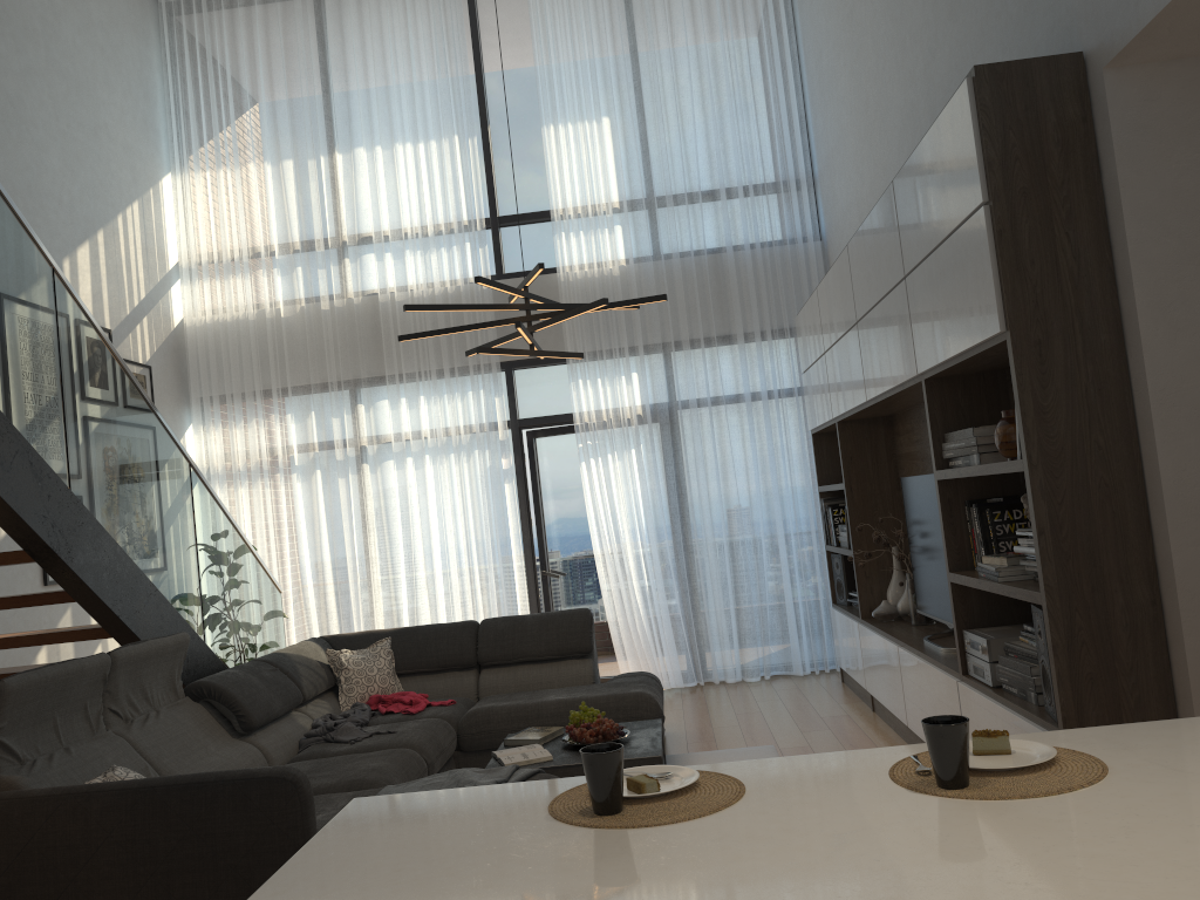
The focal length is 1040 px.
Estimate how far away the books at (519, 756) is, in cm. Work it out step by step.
Edge pixels: (498, 760), (549, 752)
Physical size ~ 21.2 cm
Size in the image = sqrt((549 - 498)**2 + (760 - 752)**2) = 52 px
Distance from the camera = focal length * physical size / size in the image = 1040 * 21.2 / 52 = 424.0 cm
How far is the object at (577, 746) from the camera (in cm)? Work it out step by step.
Edge pixels: (562, 741), (631, 733)
Physical size ~ 28.9 cm
Size in the image = sqrt((631 - 562)**2 + (741 - 733)**2) = 69 px
Distance from the camera = focal length * physical size / size in the image = 1040 * 28.9 / 69 = 435.6 cm
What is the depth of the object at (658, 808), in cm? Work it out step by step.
Edge pixels: (549, 813), (745, 791)
Physical size ~ 30.2 cm
Size in the image = sqrt((745 - 549)**2 + (813 - 791)**2) = 197 px
Distance from the camera = focal length * physical size / size in the image = 1040 * 30.2 / 197 = 159.4 cm
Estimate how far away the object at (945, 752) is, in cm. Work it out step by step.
Edge pixels: (944, 714), (947, 789)
Physical size ~ 10.7 cm
Size in the image = sqrt((947 - 944)**2 + (789 - 714)**2) = 75 px
Distance from the camera = focal length * physical size / size in the image = 1040 * 10.7 / 75 = 148.4 cm
